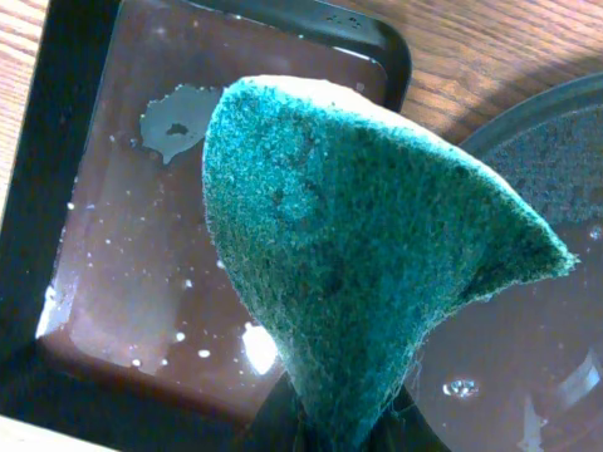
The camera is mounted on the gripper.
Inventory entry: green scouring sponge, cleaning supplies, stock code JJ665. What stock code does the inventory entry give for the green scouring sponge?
The stock code given for the green scouring sponge is JJ665.
The wet rectangular tray seen at column 92, row 251 nearer to the lens than the surface at column 356, row 270? Reply YES or NO.
NO
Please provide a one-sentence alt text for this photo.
A gripper holds a green sponge above a wet, dark-rimmed rectangular tray, beside a round dish on a wooden surface.
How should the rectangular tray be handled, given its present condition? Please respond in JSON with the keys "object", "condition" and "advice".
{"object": "rectangular tray", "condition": "wet", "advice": "Grip the rim firmly and keep the tray level, as the wet surface may be slippery and could drip."}
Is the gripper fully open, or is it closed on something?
Closed on an object.
What distance separates the green sponge seen at column 348, row 239 from the camera?
63 mm
